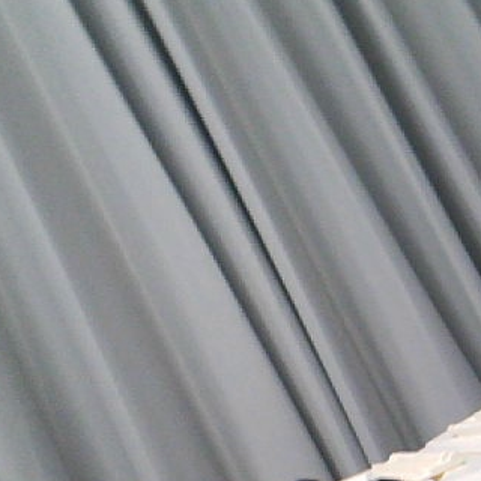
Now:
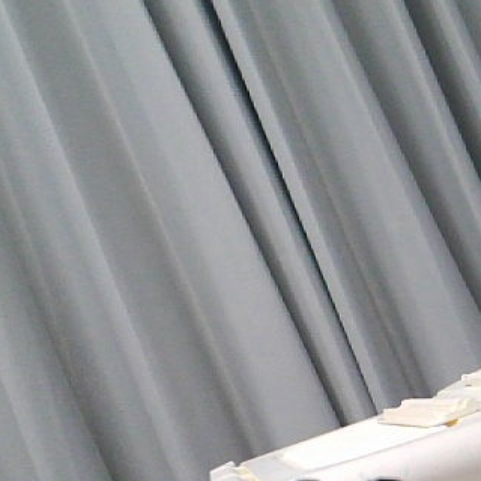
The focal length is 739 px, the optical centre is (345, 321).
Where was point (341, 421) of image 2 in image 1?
[335, 476]
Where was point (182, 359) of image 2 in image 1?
[172, 422]
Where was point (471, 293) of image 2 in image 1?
[456, 340]
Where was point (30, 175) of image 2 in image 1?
[15, 247]
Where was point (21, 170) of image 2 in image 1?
[6, 243]
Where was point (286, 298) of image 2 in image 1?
[273, 355]
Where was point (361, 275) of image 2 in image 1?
[347, 328]
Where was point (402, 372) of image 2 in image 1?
[392, 422]
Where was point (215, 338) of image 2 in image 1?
[204, 399]
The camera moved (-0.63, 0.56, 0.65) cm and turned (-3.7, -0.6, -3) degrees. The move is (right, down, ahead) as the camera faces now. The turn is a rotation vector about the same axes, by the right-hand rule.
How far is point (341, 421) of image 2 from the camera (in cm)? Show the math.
Match in image 1: (335, 476)
Lens distortion: small
Without the rotation = (335, 476) rotated by (3.7, 0.6, 3) degrees = (336, 426)
Disparity in x = 336 - 341 = -5 px, too small to triangulate
Depth by eye: about 88.0 cm
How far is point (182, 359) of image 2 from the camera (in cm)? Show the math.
Match in image 1: (172, 422)
Lens distortion: small
Without the rotation = (172, 422) rotated by (3.7, 0.6, 3) degrees = (177, 365)
Disparity in y = 365 - 359 = 6 px, too small to triangulate
Depth by eye: about 84.8 cm
